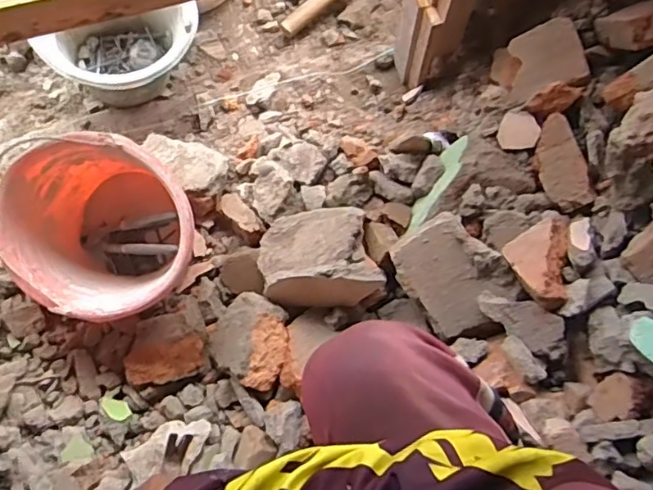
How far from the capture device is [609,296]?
823 millimetres

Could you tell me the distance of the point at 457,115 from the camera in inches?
40.15

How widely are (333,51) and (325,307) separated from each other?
551mm

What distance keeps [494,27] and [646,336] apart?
0.540m

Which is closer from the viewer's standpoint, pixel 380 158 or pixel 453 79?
pixel 380 158

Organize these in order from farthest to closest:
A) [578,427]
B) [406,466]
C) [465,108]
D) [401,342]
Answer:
[465,108]
[578,427]
[401,342]
[406,466]

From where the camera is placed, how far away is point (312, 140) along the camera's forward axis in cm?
100.8

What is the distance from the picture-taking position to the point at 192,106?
1052mm

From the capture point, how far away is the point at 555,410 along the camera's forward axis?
799 mm

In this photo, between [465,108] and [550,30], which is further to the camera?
[465,108]

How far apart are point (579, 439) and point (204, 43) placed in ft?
3.092

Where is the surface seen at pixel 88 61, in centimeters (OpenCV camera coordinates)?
(-42.7, -32.8, 106.3)

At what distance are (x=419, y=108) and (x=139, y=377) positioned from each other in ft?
2.187

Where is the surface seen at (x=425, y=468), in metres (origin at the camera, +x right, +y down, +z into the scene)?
(0.062, 0.139, 0.365)

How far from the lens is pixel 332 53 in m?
1.163

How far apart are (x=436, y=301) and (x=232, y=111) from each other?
0.500 metres

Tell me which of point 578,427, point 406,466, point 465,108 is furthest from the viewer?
point 465,108

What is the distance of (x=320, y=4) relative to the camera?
1.156 meters

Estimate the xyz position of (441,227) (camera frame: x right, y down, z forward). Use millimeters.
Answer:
(159, -24, 817)

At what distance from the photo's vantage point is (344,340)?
1.561 ft

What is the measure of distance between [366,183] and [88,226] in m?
0.442

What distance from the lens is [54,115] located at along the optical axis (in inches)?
43.08

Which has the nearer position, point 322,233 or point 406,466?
point 406,466
